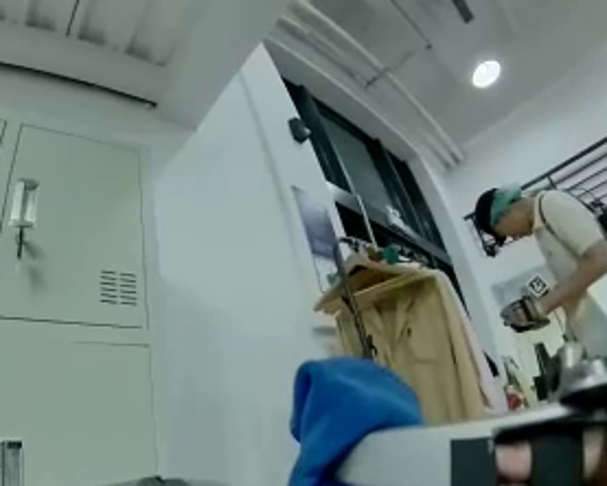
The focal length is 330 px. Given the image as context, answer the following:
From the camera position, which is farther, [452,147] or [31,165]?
[452,147]

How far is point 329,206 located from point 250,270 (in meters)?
0.984

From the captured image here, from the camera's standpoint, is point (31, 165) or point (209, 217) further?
point (209, 217)

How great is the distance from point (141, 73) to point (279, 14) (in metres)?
0.706

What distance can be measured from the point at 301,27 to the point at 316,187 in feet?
9.174

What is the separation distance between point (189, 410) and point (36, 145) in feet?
2.866

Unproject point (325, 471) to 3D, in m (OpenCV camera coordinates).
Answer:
(0.017, 0.098, 0.131)

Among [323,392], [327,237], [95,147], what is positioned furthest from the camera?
[327,237]

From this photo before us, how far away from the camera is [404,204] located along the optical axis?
15.852 ft

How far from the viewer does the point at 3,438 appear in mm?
247

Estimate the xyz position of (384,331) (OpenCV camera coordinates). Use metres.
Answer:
(0.323, 0.330, 1.327)

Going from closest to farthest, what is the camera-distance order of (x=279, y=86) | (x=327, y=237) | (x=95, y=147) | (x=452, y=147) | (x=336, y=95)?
(x=95, y=147) < (x=327, y=237) < (x=279, y=86) < (x=336, y=95) < (x=452, y=147)

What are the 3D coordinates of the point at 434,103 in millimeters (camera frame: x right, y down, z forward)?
(2127, -2162, 5496)

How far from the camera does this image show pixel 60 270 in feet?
1.394

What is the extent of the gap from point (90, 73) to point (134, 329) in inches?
58.03

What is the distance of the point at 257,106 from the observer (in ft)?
7.777

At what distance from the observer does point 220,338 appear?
1.151 meters

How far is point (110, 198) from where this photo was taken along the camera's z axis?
0.570 m

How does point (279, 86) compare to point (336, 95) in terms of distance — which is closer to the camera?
point (279, 86)

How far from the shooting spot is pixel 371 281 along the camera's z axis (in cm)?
130.9

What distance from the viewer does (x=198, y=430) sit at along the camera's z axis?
2.976 ft

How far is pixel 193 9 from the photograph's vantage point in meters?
1.381

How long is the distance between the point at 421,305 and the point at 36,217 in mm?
1242
